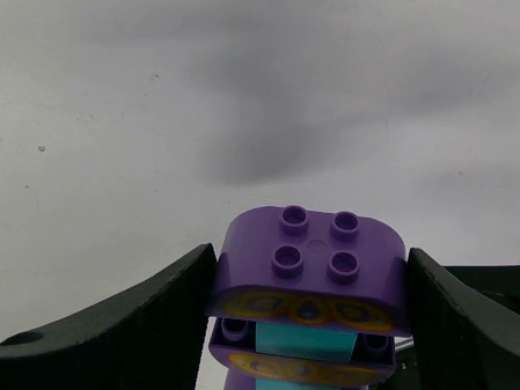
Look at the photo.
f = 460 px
Ignore everything else; how wide is the purple brick at (295, 266)?
(a) 1.2 centimetres (b) 3.3 centimetres (c) 1.6 centimetres (d) 2.3 centimetres
b
how big is the purple brick at (295, 266) lengthwise
(a) 1.2 centimetres (b) 0.6 centimetres (c) 2.6 centimetres (d) 5.3 centimetres
d
Tell me how far into the scene the purple brick at (295, 266) sits, measured from the camera.
(a) 11.8 centimetres (b) 40.2 centimetres (c) 21.8 centimetres
a
